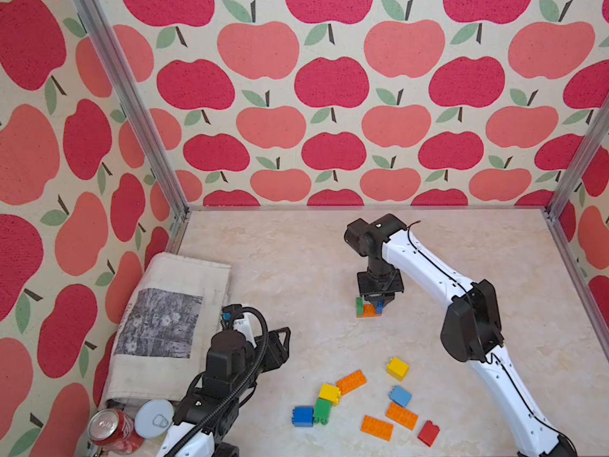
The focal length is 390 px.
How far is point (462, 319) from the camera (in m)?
0.62
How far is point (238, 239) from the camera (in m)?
1.17
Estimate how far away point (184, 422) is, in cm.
57.7
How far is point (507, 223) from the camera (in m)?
1.20
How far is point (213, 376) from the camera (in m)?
0.63
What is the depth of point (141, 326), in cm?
88.6
